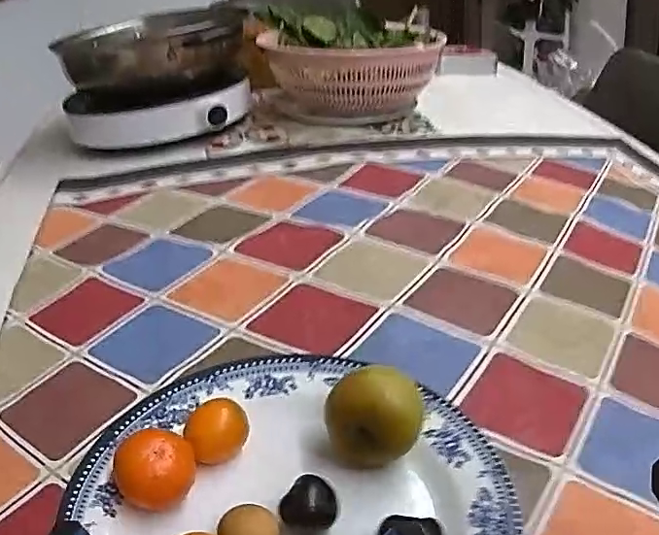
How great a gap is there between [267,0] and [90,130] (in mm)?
737

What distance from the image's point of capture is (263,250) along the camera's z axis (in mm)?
478

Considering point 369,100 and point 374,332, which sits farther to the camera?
point 369,100

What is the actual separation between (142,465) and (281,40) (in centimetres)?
69.2

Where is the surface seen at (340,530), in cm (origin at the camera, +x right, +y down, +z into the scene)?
(0.7, 11.9, 25.4)

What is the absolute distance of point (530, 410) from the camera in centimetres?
32.3

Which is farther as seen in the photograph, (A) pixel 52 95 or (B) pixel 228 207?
(A) pixel 52 95

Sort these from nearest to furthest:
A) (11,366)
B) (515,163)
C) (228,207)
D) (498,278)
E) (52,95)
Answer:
(11,366) < (498,278) < (228,207) < (515,163) < (52,95)

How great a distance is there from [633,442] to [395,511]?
150 millimetres

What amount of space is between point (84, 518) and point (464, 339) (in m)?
0.252

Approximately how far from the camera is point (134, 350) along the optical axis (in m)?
0.373

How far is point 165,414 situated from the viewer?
1.004ft

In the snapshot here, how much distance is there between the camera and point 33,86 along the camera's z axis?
1686 mm

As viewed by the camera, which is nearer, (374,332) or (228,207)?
(374,332)

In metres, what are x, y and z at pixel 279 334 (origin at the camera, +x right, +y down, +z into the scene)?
(-0.032, 0.043, 0.384)

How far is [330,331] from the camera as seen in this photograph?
0.387 meters

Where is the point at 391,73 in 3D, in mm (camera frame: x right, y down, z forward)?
(78, -233, 688)

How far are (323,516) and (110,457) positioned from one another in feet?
0.379

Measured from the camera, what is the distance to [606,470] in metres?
0.284

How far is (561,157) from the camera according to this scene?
2.206 feet

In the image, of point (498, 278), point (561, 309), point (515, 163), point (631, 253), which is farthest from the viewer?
point (515, 163)

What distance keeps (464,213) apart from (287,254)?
173mm

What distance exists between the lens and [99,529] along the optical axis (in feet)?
0.795
